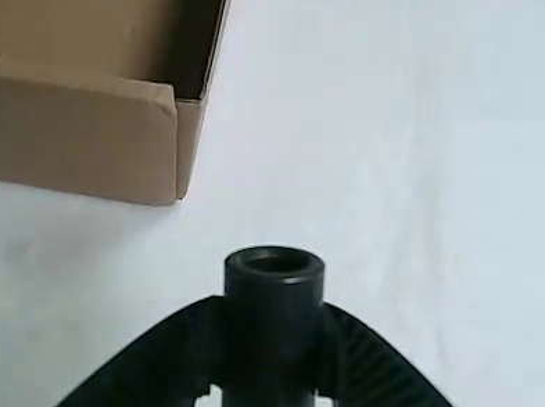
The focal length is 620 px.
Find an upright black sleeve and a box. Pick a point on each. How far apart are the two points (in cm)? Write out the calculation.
Upright black sleeve: pixel (275, 342), depth ≈ 12.6 cm
Box: pixel (45, 122), depth ≈ 18.4 cm
Gap in the image plane ≈ 8.8 cm
Depth gap = 18.4 - 12.6 = 5.8 cm
Distance = √(gap in the image plane² + depth gap²) = √(8.8² + 5.8²) = 10.5 cm
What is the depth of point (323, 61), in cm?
27.8
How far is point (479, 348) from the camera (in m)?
0.230
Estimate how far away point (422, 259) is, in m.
0.243
